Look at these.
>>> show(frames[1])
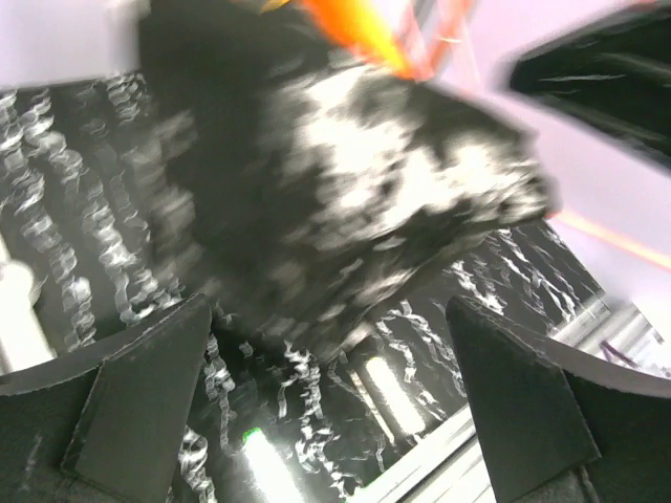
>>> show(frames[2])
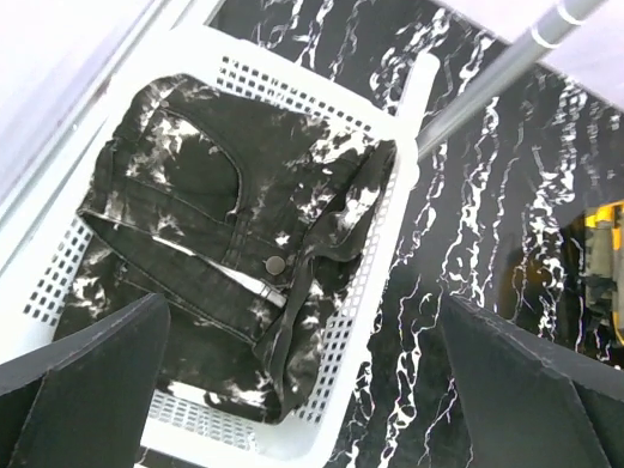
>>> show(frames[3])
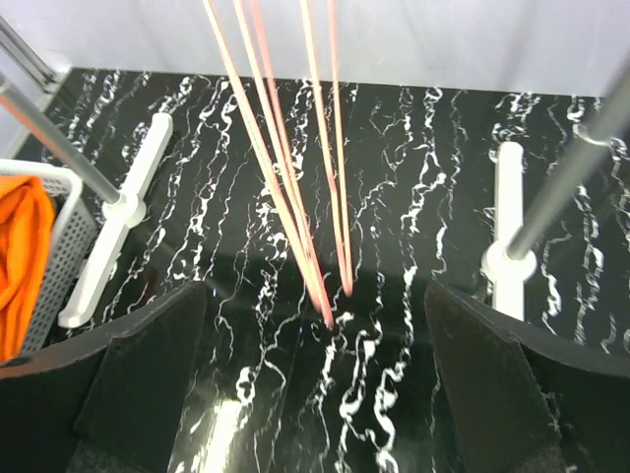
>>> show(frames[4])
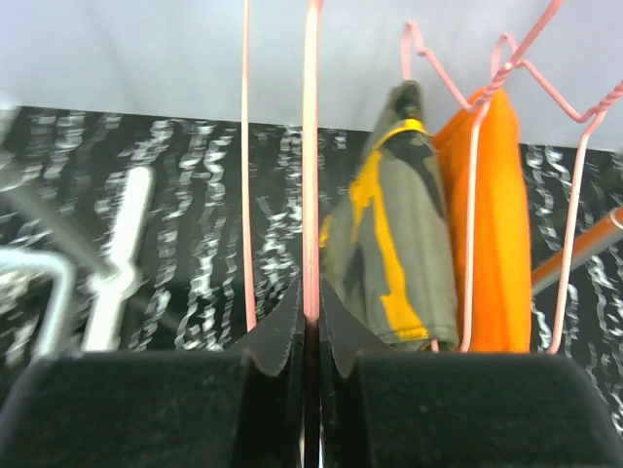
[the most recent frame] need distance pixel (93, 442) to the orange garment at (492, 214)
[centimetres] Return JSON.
{"answer_cm": 34.3}
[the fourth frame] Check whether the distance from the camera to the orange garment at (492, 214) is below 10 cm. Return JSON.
{"answer": false}
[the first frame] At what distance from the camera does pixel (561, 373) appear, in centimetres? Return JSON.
{"answer_cm": 8.1}
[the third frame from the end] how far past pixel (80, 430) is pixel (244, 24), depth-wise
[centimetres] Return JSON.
{"answer_cm": 49.9}
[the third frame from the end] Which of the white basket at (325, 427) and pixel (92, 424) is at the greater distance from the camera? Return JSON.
{"answer": "white basket at (325, 427)"}
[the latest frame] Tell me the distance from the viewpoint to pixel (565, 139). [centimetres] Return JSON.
{"answer_cm": 68.1}
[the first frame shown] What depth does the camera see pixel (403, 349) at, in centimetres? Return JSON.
{"answer_cm": 56.6}
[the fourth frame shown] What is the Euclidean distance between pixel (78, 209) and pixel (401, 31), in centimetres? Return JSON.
{"answer_cm": 55.1}
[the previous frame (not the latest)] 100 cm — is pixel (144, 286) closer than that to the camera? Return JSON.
{"answer": true}
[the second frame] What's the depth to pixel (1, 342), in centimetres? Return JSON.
{"answer_cm": 32.0}
